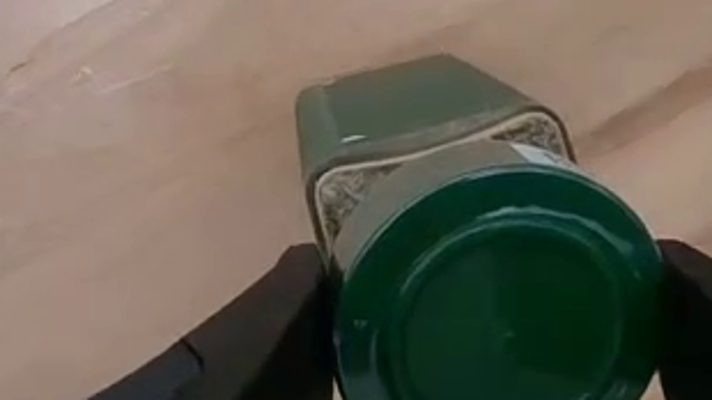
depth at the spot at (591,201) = 87 mm.
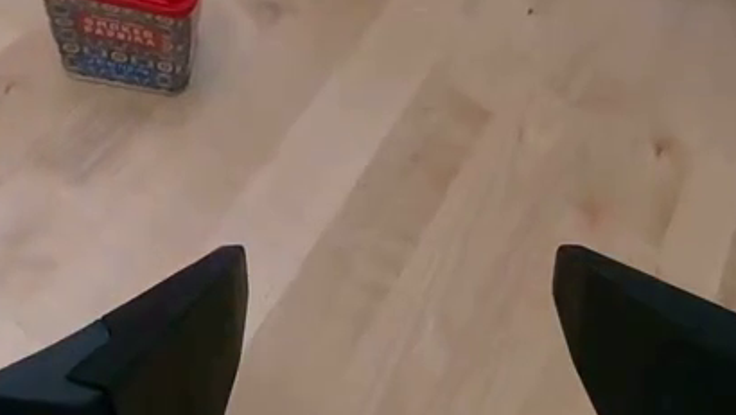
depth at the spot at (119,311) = 79 mm.
